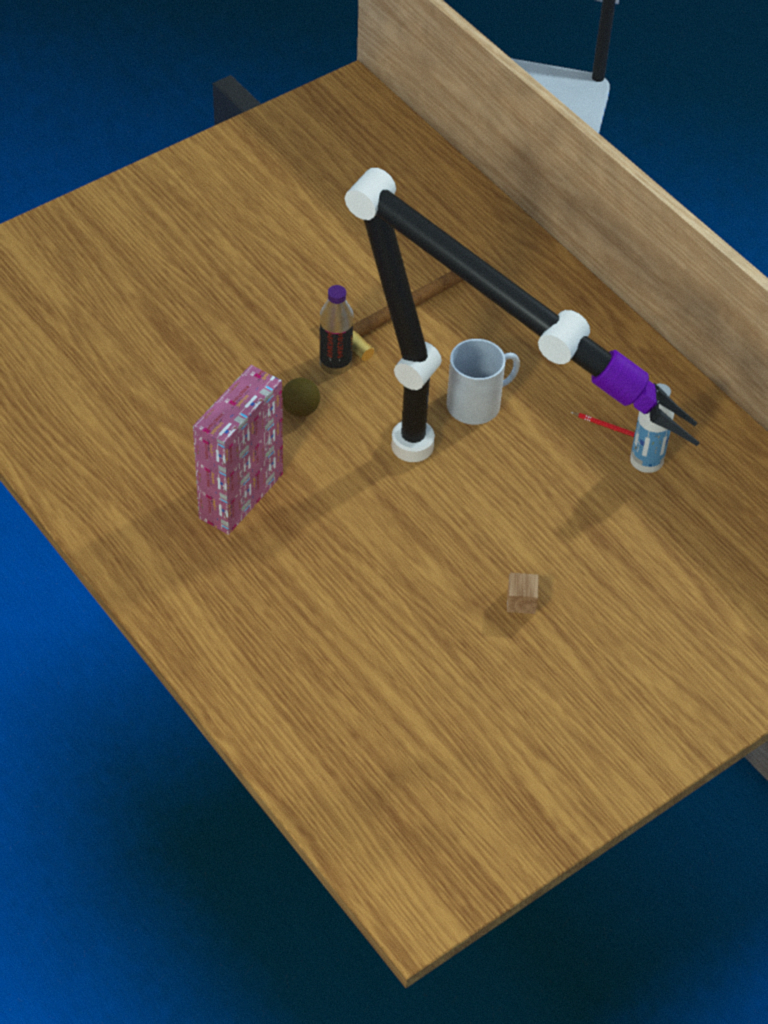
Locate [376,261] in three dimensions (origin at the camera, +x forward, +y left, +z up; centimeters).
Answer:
(303.3, 1.1, 37.2)

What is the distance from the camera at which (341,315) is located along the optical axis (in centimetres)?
333.0

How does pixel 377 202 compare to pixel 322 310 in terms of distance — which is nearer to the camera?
pixel 377 202

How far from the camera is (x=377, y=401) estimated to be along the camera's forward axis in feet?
11.145

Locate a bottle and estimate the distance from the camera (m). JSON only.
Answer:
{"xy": [336, 332], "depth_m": 3.349}

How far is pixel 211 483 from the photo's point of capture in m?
3.138

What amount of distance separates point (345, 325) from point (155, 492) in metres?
0.415

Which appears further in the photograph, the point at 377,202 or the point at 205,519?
the point at 205,519

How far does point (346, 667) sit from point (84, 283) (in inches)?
35.97

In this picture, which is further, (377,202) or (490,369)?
(490,369)

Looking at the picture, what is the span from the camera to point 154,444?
10.908 feet

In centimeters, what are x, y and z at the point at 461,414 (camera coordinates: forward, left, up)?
(336.1, -12.7, 16.0)

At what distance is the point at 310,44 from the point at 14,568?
5.842ft

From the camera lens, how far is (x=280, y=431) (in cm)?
320.3

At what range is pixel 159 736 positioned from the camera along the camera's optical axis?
13.005 ft

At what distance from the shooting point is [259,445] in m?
3.156

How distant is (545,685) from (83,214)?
1255 millimetres

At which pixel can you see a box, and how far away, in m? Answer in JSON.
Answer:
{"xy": [239, 449], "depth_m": 3.097}

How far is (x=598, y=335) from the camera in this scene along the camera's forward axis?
11.500 ft
